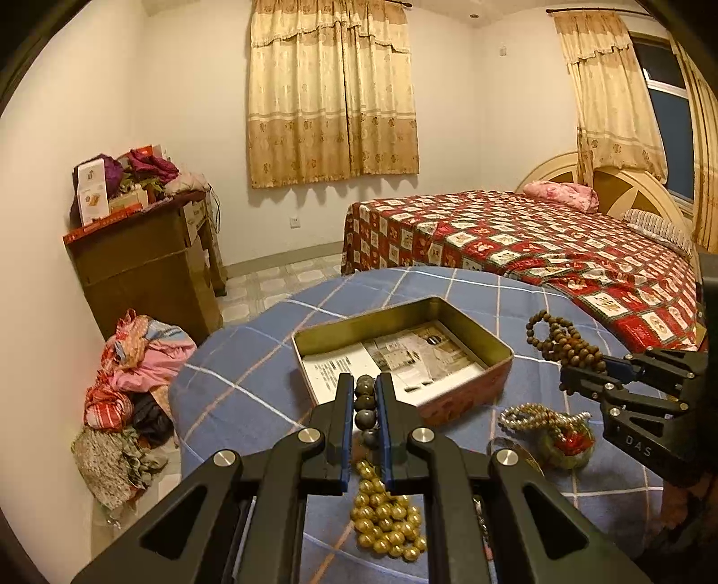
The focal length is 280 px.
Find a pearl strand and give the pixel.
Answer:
(534, 416)

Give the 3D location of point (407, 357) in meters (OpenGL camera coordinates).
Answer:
(0.055, -0.058, -0.329)

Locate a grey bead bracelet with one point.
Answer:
[365, 407]

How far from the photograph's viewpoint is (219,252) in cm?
195.2

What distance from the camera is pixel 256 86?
148.9cm

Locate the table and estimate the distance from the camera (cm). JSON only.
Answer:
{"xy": [242, 373], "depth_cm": 30.0}

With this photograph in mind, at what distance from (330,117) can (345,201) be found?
30.30 inches

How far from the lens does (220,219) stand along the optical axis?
1945 millimetres

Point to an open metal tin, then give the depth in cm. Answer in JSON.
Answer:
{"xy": [487, 342], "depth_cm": 29.0}

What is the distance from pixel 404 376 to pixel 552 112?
2831 millimetres

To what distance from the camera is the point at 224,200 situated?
189.0 centimetres

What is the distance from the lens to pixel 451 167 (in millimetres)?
2531

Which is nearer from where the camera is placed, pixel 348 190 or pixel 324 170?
pixel 324 170

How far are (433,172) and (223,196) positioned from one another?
1.995 m

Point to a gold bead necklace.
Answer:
[388, 517]

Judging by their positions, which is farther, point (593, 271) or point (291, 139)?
point (291, 139)

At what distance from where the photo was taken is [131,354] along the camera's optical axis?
0.742 meters

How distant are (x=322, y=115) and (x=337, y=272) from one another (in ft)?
4.320

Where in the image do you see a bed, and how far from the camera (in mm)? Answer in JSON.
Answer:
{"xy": [539, 252], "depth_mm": 617}

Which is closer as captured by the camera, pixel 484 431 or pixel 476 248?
pixel 484 431

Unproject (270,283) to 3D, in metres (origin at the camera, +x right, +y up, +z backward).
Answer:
(-0.702, 0.202, -2.044)

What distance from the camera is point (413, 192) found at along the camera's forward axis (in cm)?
253.1

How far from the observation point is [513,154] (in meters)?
2.205
